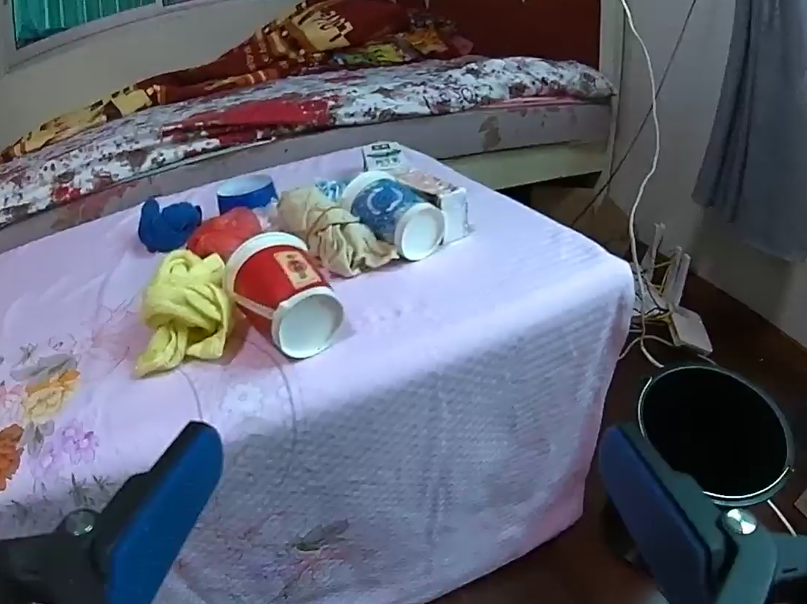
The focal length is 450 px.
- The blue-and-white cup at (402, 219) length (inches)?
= 4.1
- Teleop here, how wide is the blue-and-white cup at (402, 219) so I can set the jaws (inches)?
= 2.1
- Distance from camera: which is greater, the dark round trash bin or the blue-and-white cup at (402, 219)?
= dark round trash bin
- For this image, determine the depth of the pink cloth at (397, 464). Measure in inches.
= 13.6
